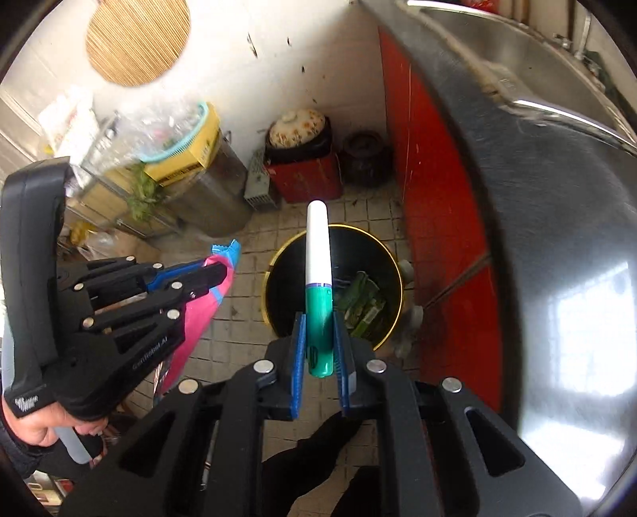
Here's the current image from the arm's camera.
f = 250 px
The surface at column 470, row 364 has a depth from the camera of 26 cm.
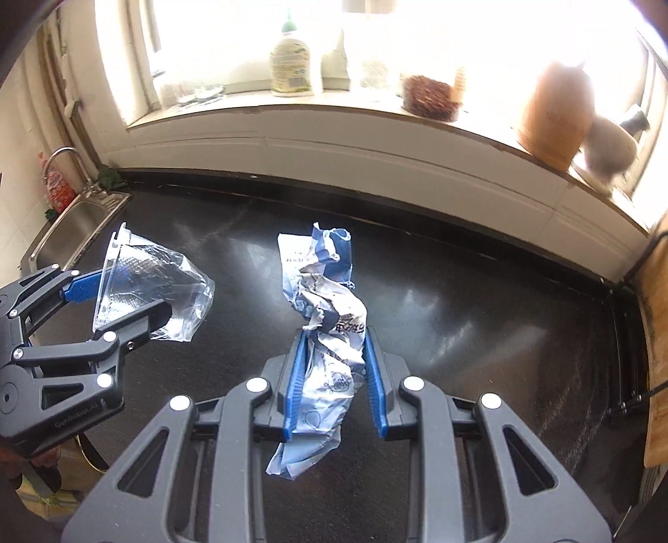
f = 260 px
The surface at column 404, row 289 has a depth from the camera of 31 cm.
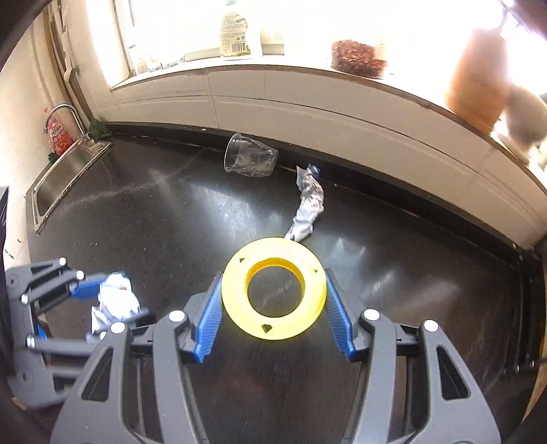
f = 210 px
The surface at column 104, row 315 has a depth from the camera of 12 cm.
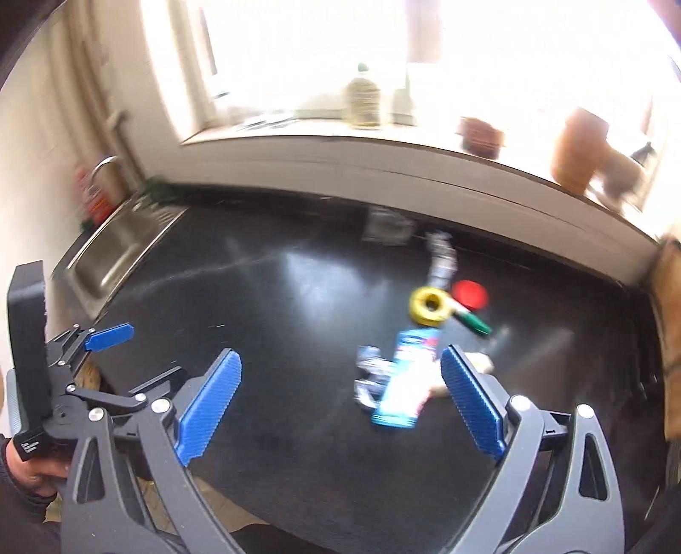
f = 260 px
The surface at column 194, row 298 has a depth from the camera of 42 cm.
